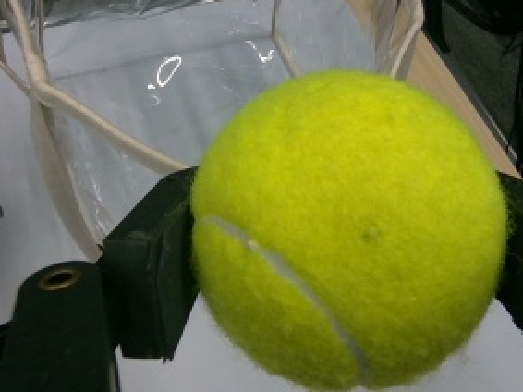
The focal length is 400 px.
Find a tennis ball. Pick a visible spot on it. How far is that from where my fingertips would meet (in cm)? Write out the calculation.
Where the fingertips would meet: pixel (335, 193), depth ≈ 11.2 cm
Tennis ball: pixel (350, 208), depth ≈ 6.6 cm
Forward = object depth − fingertip depth = 6.6 − 11.2 = -4.6 cm
Right of the fingertips ≈ -0.1 cm
Down from the fingertips ≈ 0.0 cm
Distance = √(forward² + right² + down²) = √((-4.6)² + (-0.1)² + 0.0²) = 4.6 cm
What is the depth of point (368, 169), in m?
0.068
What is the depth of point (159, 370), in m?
0.299
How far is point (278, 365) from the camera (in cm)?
7.0
